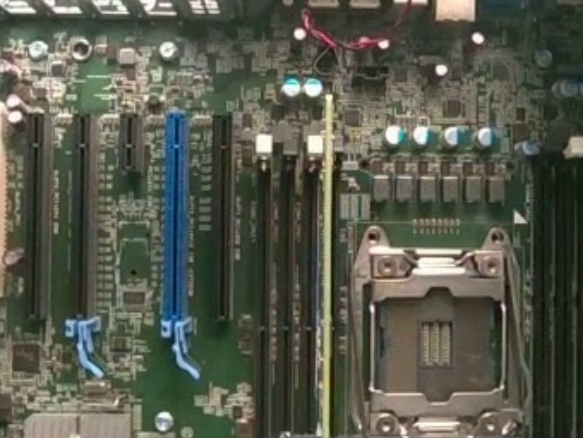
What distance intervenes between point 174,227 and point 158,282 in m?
0.027

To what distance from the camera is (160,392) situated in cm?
30.4

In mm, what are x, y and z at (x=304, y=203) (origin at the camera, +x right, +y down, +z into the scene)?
(6, -7, 304)

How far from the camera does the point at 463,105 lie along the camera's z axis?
1.010 ft

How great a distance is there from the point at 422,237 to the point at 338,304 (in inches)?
1.91

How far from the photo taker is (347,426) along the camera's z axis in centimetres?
30.4

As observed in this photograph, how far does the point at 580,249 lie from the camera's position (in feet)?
1.008

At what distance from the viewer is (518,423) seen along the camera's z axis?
305mm

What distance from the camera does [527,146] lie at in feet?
0.992

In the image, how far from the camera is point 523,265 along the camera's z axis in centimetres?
30.8

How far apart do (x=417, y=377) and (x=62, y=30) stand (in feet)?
0.735

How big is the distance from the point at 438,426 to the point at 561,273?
0.291ft

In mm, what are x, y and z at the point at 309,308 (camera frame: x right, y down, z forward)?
(8, 40, 303)

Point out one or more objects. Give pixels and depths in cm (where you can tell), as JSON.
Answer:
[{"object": "ram", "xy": [328, 280]}, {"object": "CPU socket", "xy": [436, 342], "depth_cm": 30.4}]

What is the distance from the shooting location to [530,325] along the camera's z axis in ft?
1.011
